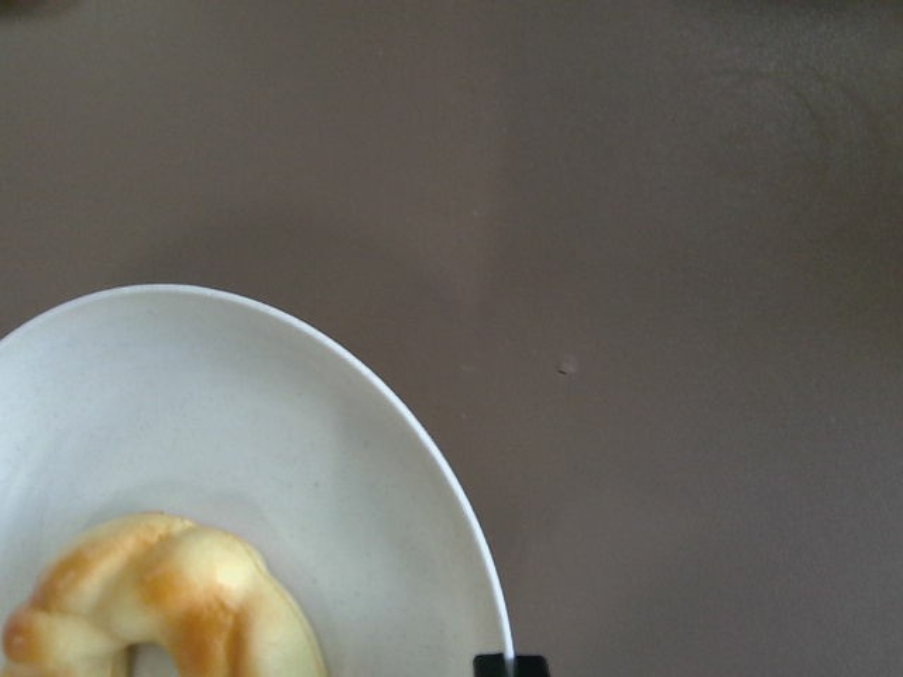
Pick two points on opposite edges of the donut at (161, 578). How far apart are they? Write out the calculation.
Real size ~ 3.6 cm
Edges: (162, 514), (162, 646)
Apparent size = 646 - 514 = 132 px
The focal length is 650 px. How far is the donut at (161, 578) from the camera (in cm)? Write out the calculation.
Distance from the camera = focal length * real size / apparent size = 650 * 3.6 / 132 = 17.7 cm
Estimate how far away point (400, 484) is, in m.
0.18
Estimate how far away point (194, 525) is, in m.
0.19
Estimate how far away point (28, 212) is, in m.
0.27
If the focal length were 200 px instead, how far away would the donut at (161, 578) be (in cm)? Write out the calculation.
Distance from the camera = focal length * real size / apparent size = 200 * 3.6 / 132 = 5.5 cm
